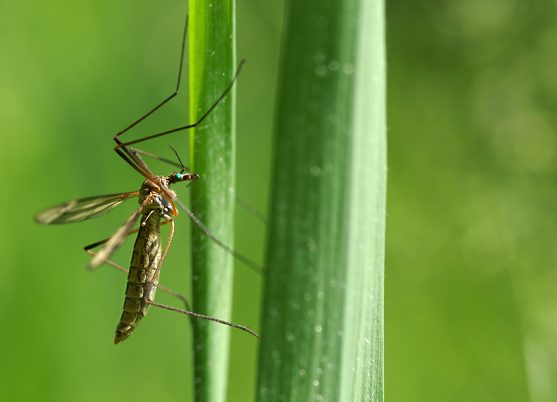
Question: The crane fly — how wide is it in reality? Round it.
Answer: Just about 2 centimeters.

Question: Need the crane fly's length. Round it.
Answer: Maybe 3 centimeters.

